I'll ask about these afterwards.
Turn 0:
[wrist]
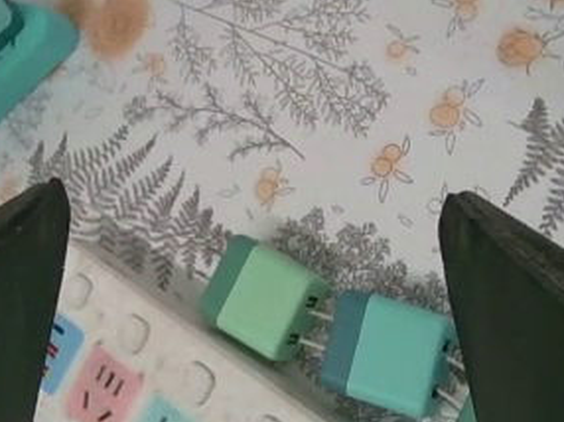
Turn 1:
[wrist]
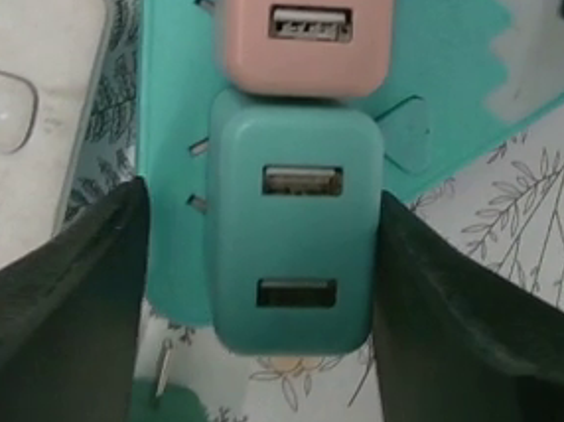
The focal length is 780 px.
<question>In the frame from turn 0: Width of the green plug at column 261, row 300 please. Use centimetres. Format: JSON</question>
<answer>{"estimate_cm": 5.0}</answer>
